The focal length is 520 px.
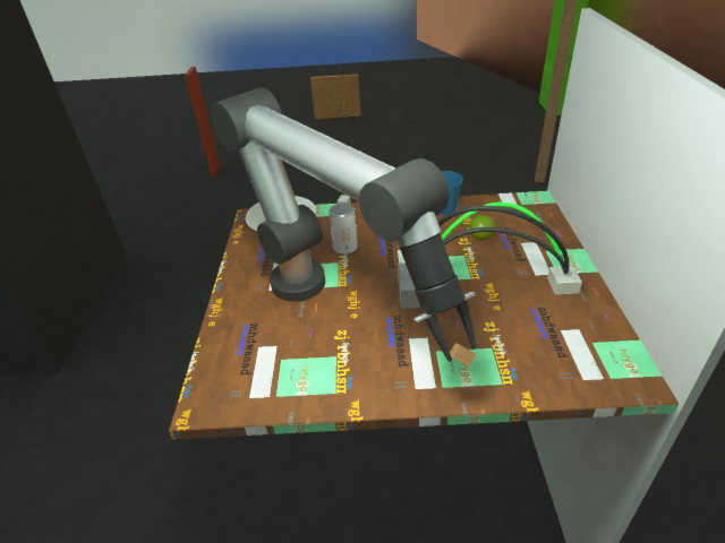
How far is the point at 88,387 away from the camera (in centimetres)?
218.0

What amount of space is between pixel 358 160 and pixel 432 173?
0.131 metres

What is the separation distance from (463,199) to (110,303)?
75.51 inches

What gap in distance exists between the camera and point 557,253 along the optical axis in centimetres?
116.4

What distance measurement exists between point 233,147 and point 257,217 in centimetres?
46.0

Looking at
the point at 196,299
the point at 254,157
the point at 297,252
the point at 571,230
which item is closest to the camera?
the point at 254,157

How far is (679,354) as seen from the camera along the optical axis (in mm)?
944

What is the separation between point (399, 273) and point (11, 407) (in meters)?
1.850

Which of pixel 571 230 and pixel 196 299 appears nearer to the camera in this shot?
pixel 571 230

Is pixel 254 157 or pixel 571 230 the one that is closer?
pixel 254 157

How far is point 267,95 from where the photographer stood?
3.509ft

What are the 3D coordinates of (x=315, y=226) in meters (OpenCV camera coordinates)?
(-0.105, -0.100, 1.167)

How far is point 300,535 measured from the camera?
65.00 inches

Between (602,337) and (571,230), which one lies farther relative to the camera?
(571,230)

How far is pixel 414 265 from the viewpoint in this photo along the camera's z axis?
85.1cm

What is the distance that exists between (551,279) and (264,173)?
0.698m

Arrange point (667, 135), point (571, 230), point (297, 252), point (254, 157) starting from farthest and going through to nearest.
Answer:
point (571, 230)
point (297, 252)
point (254, 157)
point (667, 135)

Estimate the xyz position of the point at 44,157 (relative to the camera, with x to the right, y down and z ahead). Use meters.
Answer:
(-1.363, -0.489, 2.232)

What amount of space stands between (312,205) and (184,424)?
762 mm

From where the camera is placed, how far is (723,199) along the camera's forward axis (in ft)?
2.636

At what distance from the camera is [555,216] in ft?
4.775

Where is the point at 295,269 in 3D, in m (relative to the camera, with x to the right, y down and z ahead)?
(-0.156, -0.004, 1.203)

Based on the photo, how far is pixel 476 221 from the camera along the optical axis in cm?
135.1
